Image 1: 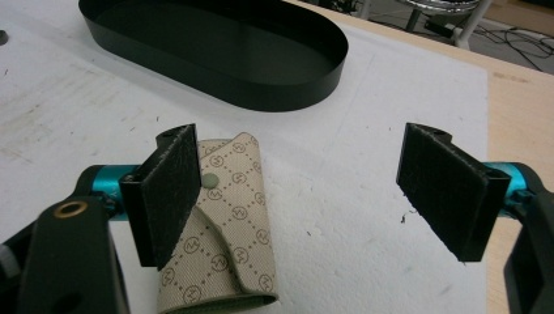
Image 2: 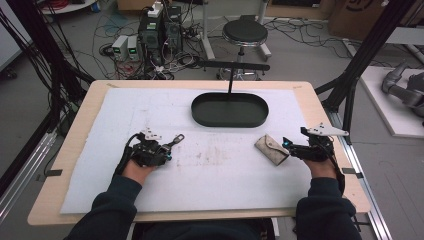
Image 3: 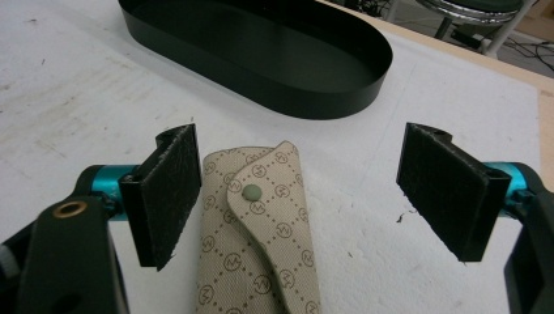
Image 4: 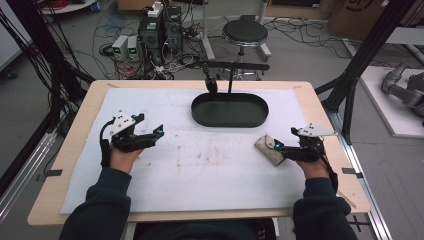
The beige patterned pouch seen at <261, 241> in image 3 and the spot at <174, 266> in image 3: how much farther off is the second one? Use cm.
2.1 centimeters
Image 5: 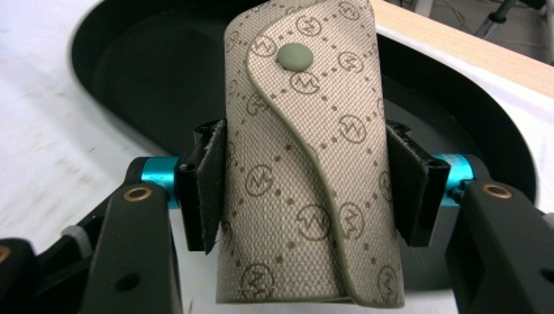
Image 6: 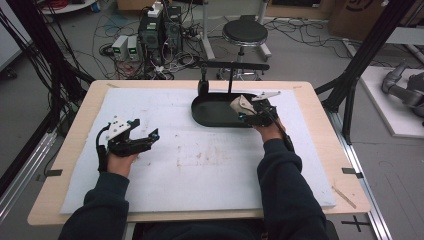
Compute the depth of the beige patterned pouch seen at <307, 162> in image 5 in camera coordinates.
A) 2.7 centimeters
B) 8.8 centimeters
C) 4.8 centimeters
B)
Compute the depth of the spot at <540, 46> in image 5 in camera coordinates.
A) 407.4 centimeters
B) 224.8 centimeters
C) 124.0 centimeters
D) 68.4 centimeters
C)
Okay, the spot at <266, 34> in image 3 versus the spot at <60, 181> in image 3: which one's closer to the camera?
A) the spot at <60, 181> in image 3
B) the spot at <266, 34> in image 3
A)
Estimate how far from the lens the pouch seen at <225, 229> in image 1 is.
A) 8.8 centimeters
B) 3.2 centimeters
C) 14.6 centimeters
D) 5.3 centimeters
C)
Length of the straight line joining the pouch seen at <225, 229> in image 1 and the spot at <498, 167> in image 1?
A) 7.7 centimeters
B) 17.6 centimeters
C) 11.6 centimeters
C)
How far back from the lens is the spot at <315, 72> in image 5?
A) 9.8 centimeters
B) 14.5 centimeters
A)
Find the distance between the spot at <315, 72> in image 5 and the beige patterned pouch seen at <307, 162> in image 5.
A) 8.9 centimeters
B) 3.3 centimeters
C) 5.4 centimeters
B)
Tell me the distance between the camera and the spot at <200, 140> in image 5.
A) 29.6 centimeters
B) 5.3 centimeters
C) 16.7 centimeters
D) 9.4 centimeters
D)
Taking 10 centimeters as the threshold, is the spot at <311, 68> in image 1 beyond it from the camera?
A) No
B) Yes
B)
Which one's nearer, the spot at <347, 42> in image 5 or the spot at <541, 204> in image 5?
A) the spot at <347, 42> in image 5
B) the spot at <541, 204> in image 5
A)
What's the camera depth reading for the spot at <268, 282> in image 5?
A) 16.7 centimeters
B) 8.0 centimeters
B)
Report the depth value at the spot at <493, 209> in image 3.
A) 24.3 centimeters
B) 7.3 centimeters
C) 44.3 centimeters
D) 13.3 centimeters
B)
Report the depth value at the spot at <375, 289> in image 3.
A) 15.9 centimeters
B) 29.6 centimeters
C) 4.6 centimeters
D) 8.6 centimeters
A)
